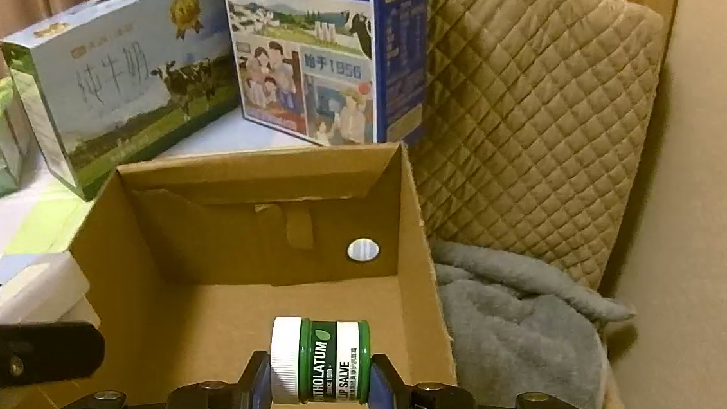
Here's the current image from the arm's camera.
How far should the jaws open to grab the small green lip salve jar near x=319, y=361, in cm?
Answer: 2.8 cm wide.
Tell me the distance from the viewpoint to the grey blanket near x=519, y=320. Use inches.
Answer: 25.2 in, roughly.
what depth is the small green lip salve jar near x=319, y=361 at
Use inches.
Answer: About 5.4 in.
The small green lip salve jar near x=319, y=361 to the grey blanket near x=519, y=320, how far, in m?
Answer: It comes to 0.582 m.
